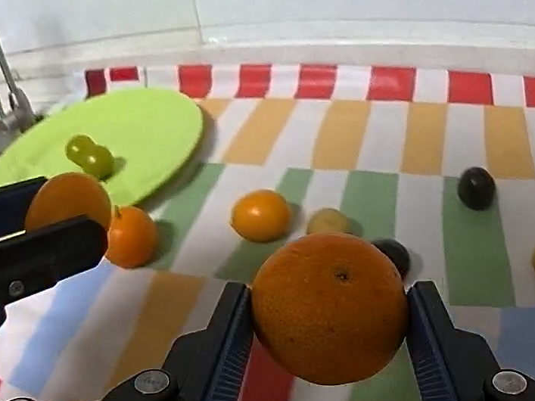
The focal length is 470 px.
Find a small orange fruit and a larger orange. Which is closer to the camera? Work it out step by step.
Small orange fruit: at (131, 234), depth ≈ 26.9 cm
Larger orange: at (328, 302), depth ≈ 10.2 cm
Compare the depths: 10.2 < 26.9
Closer: larger orange
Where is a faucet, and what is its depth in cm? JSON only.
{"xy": [17, 117], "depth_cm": 45.3}
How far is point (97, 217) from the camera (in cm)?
15.0
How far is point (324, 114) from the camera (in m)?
0.416
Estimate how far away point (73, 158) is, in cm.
36.3
